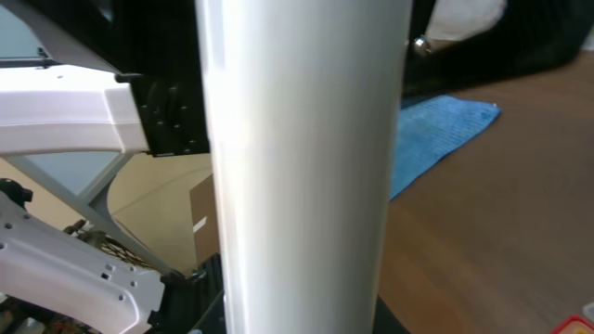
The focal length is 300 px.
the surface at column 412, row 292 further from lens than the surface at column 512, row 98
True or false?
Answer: false
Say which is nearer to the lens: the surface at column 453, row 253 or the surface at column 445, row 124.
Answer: Pretty sure it's the surface at column 453, row 253.
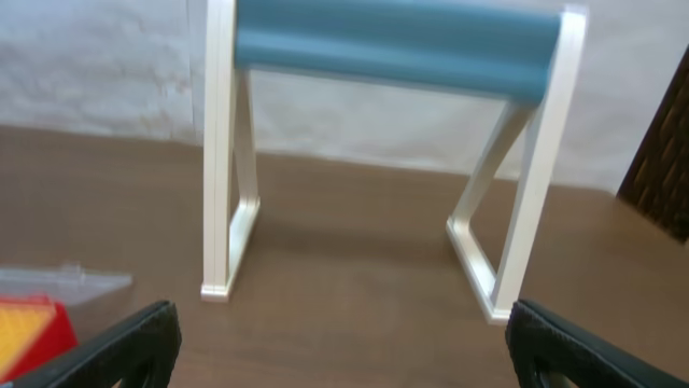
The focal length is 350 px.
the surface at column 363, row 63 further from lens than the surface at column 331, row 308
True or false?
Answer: false
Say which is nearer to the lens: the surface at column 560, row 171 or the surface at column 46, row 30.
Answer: Pretty sure it's the surface at column 46, row 30.
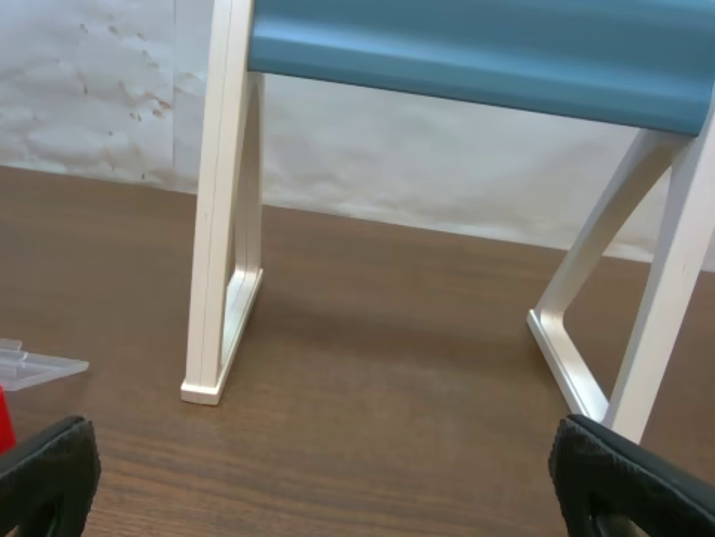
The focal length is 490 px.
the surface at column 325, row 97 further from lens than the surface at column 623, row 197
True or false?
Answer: true
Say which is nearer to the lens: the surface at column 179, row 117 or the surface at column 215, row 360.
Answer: Pretty sure it's the surface at column 215, row 360.
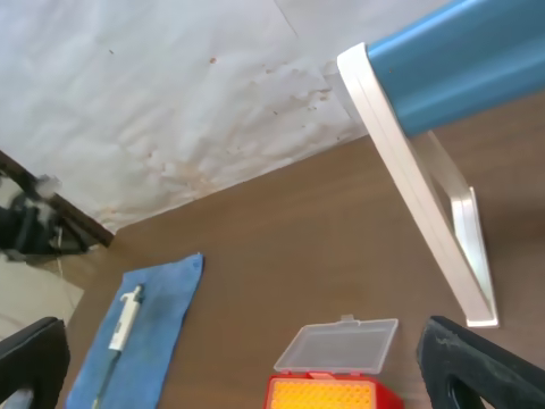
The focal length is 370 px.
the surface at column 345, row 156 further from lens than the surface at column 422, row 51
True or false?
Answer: true
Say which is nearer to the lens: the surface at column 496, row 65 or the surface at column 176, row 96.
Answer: Pretty sure it's the surface at column 496, row 65.
